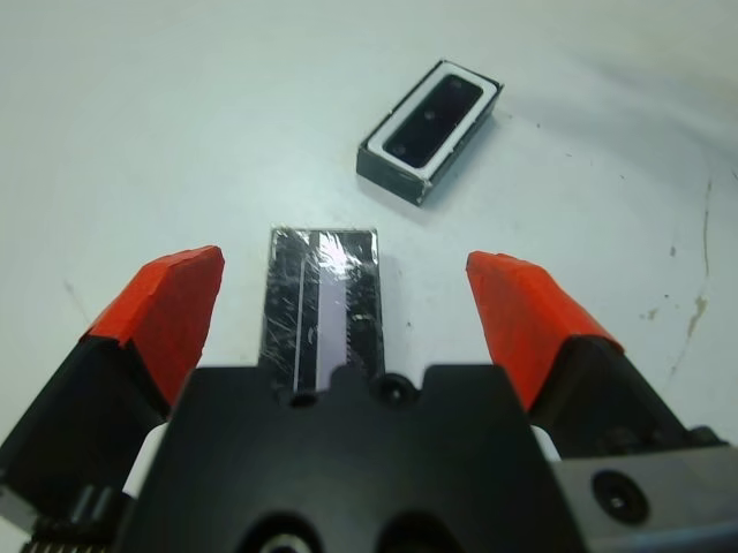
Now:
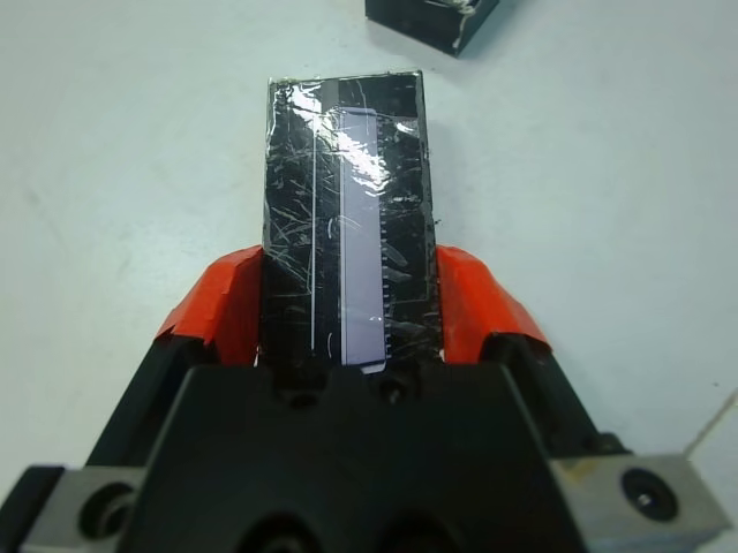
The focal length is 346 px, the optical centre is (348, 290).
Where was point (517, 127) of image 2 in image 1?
[461, 258]
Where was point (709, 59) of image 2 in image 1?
[591, 215]
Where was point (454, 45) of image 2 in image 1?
[418, 200]
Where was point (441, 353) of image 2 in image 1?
hidden
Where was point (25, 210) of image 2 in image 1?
[69, 296]
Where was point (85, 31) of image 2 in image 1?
[135, 155]
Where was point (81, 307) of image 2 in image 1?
hidden
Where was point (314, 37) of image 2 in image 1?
[318, 183]
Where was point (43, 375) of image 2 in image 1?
hidden
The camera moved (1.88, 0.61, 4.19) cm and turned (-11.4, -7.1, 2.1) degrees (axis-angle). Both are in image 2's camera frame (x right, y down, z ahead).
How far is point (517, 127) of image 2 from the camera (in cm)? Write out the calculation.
In image 1: (461, 258)
Lens distortion: small
With the camera's turn undone = (461, 258) rotated by (11.4, 7.1, -2.1) degrees = (514, 177)
Disparity in y = 177 - 127 = 50 px
Pixels from centre = 177 - 290 = -113 px
Depth = (focal length · move down - pixels from centre · move ahead) / disparity = (346 · 0.61 - (-113) · 4.19) / 50 = (211.06 - (-473.47)) / 50 = 684.53 / 50 = 13.7 cm
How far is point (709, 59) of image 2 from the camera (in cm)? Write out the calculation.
In image 1: (591, 215)
Lens distortion: too large to triangulate
Estimated depth ≈ 13.4 cm
